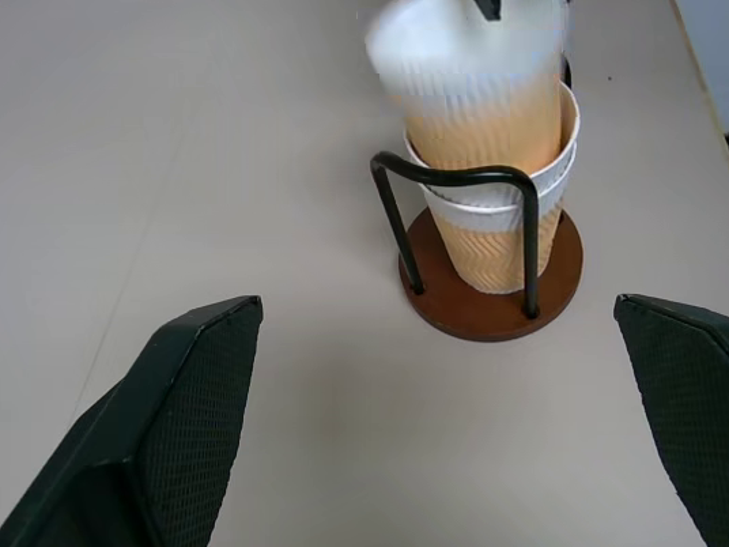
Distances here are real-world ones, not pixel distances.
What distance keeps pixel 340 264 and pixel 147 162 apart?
205 mm

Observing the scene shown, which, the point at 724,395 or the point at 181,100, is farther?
the point at 181,100

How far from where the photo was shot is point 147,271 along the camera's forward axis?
373 millimetres

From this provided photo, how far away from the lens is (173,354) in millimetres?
74

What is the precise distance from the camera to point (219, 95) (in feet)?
1.490

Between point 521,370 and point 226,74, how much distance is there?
357 millimetres

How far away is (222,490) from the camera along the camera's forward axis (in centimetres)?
8.1

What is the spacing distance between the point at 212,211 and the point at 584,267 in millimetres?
251

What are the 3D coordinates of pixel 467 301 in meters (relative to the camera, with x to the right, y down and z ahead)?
(0.055, 0.015, 0.288)

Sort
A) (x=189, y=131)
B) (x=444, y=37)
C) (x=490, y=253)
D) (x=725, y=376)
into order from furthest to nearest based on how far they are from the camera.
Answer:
(x=189, y=131) > (x=490, y=253) > (x=444, y=37) > (x=725, y=376)

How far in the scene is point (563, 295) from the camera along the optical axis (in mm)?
279

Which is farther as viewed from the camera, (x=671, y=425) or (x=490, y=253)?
(x=490, y=253)

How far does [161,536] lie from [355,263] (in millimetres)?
270

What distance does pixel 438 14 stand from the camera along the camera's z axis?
18.7 centimetres

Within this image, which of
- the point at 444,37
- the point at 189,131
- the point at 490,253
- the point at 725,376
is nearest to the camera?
the point at 725,376

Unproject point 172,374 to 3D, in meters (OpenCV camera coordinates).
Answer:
(-0.025, 0.013, 0.069)

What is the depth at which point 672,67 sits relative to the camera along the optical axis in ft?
1.157

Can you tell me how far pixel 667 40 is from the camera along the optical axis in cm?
36.6

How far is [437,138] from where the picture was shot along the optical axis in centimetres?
19.6

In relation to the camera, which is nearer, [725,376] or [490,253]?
[725,376]

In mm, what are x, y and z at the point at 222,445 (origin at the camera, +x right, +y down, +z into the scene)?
(-21, 26, 81)

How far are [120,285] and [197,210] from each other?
74mm

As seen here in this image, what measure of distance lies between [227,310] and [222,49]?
464mm
